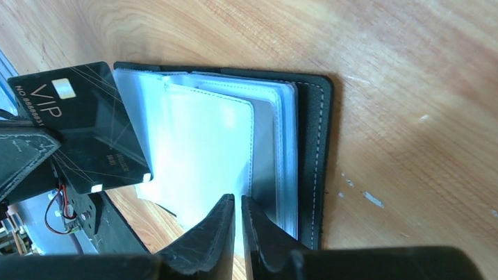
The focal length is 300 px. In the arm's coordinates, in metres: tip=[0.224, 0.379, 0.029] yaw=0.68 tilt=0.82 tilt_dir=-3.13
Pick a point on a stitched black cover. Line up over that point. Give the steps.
Stitched black cover: pixel (314, 85)
Spot straight below the gripper: (251, 189)
Gap right in the picture ≈ 0.034 m
Gap up in the picture ≈ 0.058 m
Picture right, in the arm's axes = (cos(yaw), sin(yaw)) = (cos(0.68), sin(0.68)) = (0.778, 0.629)
Picture up, in the arm's axes = (-sin(yaw), cos(yaw)) = (-0.629, 0.778)
Move = gap right × picture right + gap up × picture up = 0.034 × (0.778, 0.629) + 0.058 × (-0.629, 0.778) = (-0.010, 0.067) m
New position = tip + move = (0.224, 0.379) + (-0.010, 0.067) = (0.214, 0.446) m
Distance to move = √((-0.010)² + 0.067²) = 0.068 m
Lined up already (within 0.02 m)? 0.068 ≥ 0.02, so no
